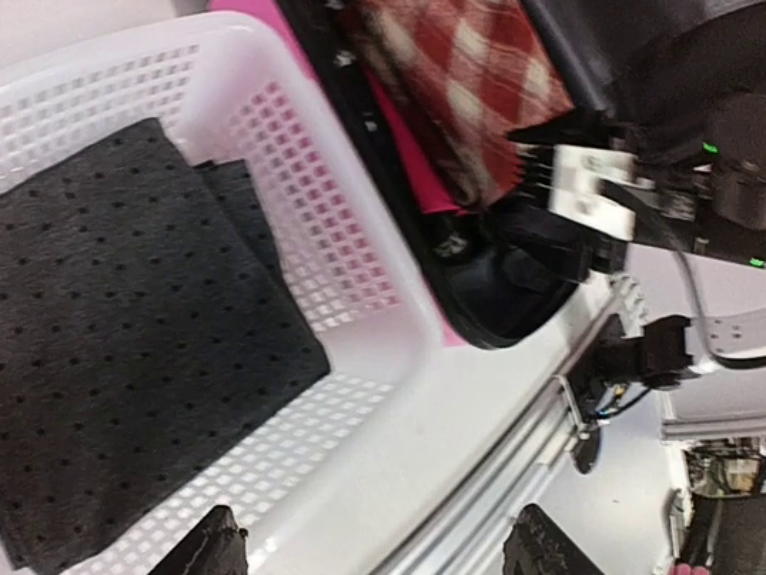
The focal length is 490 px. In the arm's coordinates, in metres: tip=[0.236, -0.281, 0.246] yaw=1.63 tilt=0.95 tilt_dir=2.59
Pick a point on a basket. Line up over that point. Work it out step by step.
Basket: pixel (230, 96)
Spot straight below the gripper: (155, 455)
Gap right in the picture ~ 0.015 m
Gap up in the picture ~ 0.226 m
Picture right, in the arm's axes = (cos(yaw), sin(yaw)) = (cos(1.63), sin(1.63)) = (-0.059, 0.998)
Picture up, in the arm's axes = (-sin(yaw), cos(yaw)) = (-0.998, -0.059)
Move = gap right * picture right + gap up * picture up = 0.015 * (-0.059, 0.998) + 0.226 * (-0.998, -0.059) = (-0.226, 0.002) m
Target = tip + move = (0.236, -0.281) + (-0.226, 0.002) = (0.010, -0.279) m
Distance to move = sqrt((-0.226)**2 + 0.002**2) = 0.226 m
Lined up before the move (within 0.02 m)? 0.226 >= 0.02, so no
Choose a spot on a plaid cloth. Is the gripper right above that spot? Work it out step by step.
Plaid cloth: pixel (455, 53)
Spot straight below the gripper: (155, 455)
Gap right in the picture ~ 0.206 m
Gap up in the picture ~ 0.350 m
Picture right, in the arm's axes = (cos(yaw), sin(yaw)) = (cos(1.63), sin(1.63)) = (-0.059, 0.998)
Picture up, in the arm's axes = (-sin(yaw), cos(yaw)) = (-0.998, -0.059)
Move = gap right * picture right + gap up * picture up = 0.206 * (-0.059, 0.998) + 0.350 * (-0.998, -0.059) = (-0.361, 0.185) m
Target = tip + move = (0.236, -0.281) + (-0.361, 0.185) = (-0.125, -0.096) m
Distance to move = sqrt((-0.361)**2 + 0.185**2) = 0.406 m
Lined up (within 0.02 m)? 0.406 >= 0.02, so no
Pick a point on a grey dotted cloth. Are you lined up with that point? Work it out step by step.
Grey dotted cloth: pixel (123, 331)
Spot straight below the gripper: (155, 455)
Gap right in the picture ~ -0.022 m
Gap up in the picture ~ 0.068 m
Picture right, in the arm's axes = (cos(yaw), sin(yaw)) = (cos(1.63), sin(1.63)) = (-0.059, 0.998)
Picture up, in the arm's axes = (-sin(yaw), cos(yaw)) = (-0.998, -0.059)
Move = gap right * picture right + gap up * picture up = -0.022 * (-0.059, 0.998) + 0.068 * (-0.998, -0.059) = (-0.067, -0.026) m
Target = tip + move = (0.236, -0.281) + (-0.067, -0.026) = (0.169, -0.307) m
Distance to move = sqrt((-0.067)**2 + (-0.026)**2) = 0.072 m
Lined up (within 0.02 m)? 0.072 >= 0.02, so no
